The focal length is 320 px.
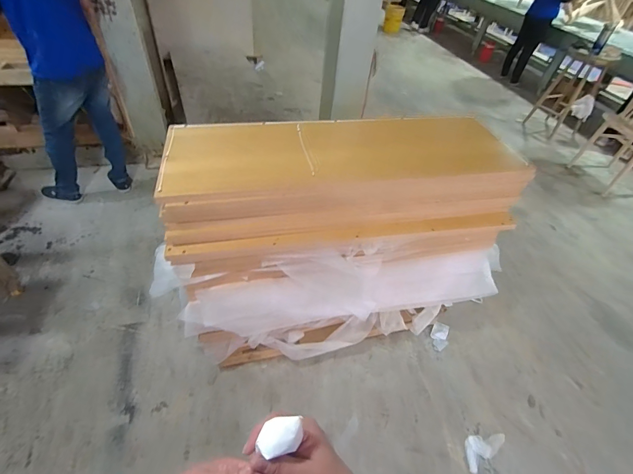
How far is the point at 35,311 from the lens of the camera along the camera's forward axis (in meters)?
1.492

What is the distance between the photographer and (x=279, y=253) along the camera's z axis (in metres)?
1.063

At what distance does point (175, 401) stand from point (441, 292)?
1182mm

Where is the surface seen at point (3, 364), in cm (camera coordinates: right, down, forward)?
(-126.2, 51.5, 131.2)

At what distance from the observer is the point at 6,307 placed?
147.0 centimetres

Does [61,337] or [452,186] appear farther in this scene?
[61,337]

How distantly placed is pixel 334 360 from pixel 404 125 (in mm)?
1059

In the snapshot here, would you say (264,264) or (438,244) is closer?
(264,264)

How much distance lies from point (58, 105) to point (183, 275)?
141.8 centimetres

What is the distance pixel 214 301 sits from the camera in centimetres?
112.5

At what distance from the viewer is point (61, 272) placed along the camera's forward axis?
5.456 ft

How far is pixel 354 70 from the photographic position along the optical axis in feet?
5.947

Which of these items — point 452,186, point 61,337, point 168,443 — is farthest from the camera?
point 61,337

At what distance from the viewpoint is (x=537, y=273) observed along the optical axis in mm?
1931

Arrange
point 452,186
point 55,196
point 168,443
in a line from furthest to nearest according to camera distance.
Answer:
1. point 55,196
2. point 168,443
3. point 452,186

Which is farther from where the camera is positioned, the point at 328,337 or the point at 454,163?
the point at 328,337

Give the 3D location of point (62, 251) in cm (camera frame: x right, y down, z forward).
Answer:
(-137.3, 7.8, 175.8)

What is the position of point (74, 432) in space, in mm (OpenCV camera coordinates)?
(-878, 709, 1177)

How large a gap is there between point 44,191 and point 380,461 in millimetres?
2357

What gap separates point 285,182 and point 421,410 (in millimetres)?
1105

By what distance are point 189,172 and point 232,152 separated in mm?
164

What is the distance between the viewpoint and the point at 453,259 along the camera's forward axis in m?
1.278

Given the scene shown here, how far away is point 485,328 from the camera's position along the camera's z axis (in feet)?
5.419
